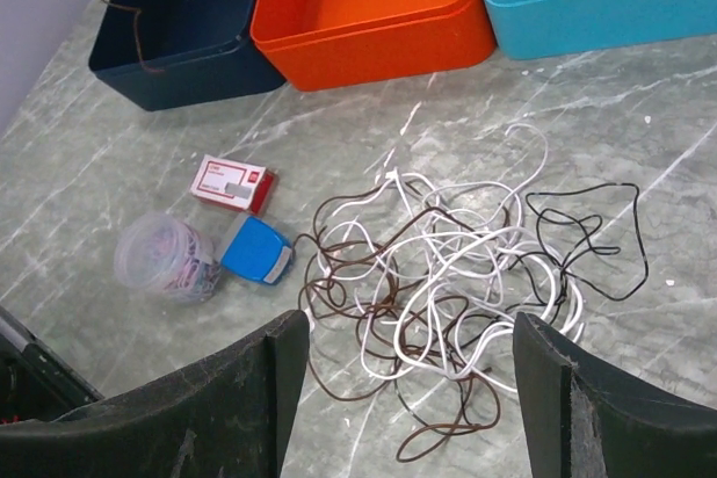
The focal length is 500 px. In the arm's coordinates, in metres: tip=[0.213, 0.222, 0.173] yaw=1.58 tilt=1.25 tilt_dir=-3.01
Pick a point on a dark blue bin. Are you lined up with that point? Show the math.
Dark blue bin: at (203, 55)
Going straight down, the gripper lands at: (516, 389)
Error right in the picture ≈ -0.229 m
Error up in the picture ≈ 0.267 m
Picture right, in the arm's axes = (cos(yaw), sin(yaw)) = (cos(1.58), sin(1.58)) = (-0.009, 1.000)
Picture up, in the arm's axes = (-sin(yaw), cos(yaw)) = (-1.000, -0.009)
Move = error right × picture right + error up × picture up = -0.229 × (-0.009, 1.000) + 0.267 × (-1.000, -0.009) = (-0.265, -0.231) m
Target = tip + move = (0.213, 0.222) + (-0.265, -0.231) = (-0.052, -0.009) m
Length of the move = √((-0.265)² + (-0.231)²) = 0.352 m
Lined up (within 0.02 m)? 0.352 ≥ 0.02, so no
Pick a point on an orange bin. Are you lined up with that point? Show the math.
Orange bin: at (342, 35)
Going straight down, the gripper lands at: (516, 389)
Error right in the picture ≈ -0.100 m
Error up in the picture ≈ 0.246 m
Picture right, in the arm's axes = (cos(yaw), sin(yaw)) = (cos(1.58), sin(1.58)) = (-0.009, 1.000)
Picture up, in the arm's axes = (-sin(yaw), cos(yaw)) = (-1.000, -0.009)
Move = error right × picture right + error up × picture up = -0.100 × (-0.009, 1.000) + 0.246 × (-1.000, -0.009) = (-0.245, -0.102) m
Target = tip + move = (0.213, 0.222) + (-0.245, -0.102) = (-0.032, 0.120) m
Length of the move = √((-0.245)² + (-0.102)²) = 0.265 m
Lined up (within 0.02 m)? 0.265 ≥ 0.02, so no
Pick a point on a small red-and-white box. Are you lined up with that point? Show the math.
Small red-and-white box: at (233, 183)
Going straight down, the gripper lands at: (516, 389)
Error right in the picture ≈ -0.214 m
Error up in the picture ≈ 0.167 m
Picture right, in the arm's axes = (cos(yaw), sin(yaw)) = (cos(1.58), sin(1.58)) = (-0.009, 1.000)
Picture up, in the arm's axes = (-sin(yaw), cos(yaw)) = (-1.000, -0.009)
Move = error right × picture right + error up × picture up = -0.214 × (-0.009, 1.000) + 0.167 × (-1.000, -0.009) = (-0.165, -0.216) m
Target = tip + move = (0.213, 0.222) + (-0.165, -0.216) = (0.048, 0.006) m
Length of the move = √((-0.165)² + (-0.216)²) = 0.272 m
Lined up (within 0.02 m)? 0.272 ≥ 0.02, so no
